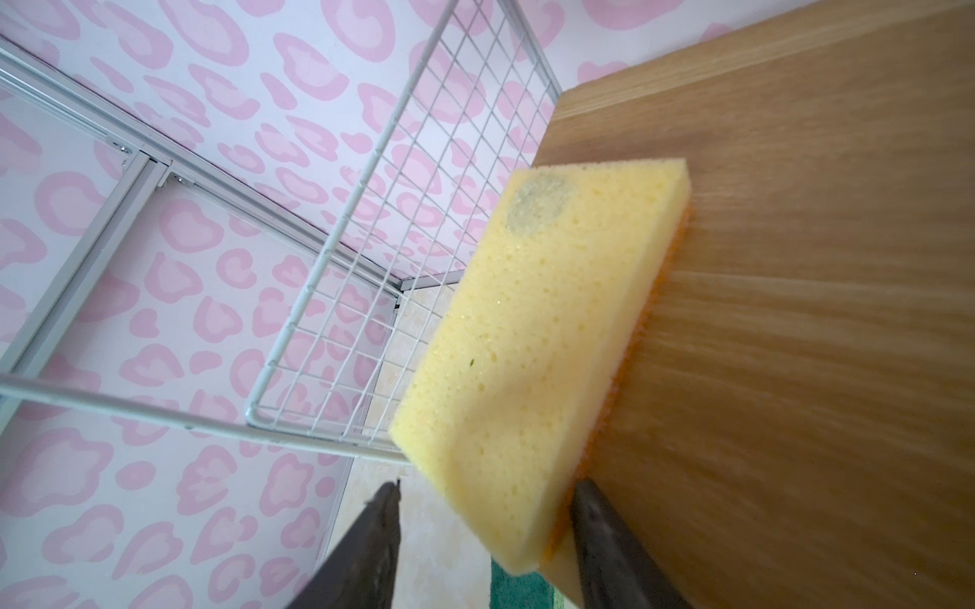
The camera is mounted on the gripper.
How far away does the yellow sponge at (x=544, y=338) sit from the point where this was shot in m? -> 0.101 metres.
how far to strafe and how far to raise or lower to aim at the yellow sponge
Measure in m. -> Jog 0.019 metres right and 0.034 metres up.
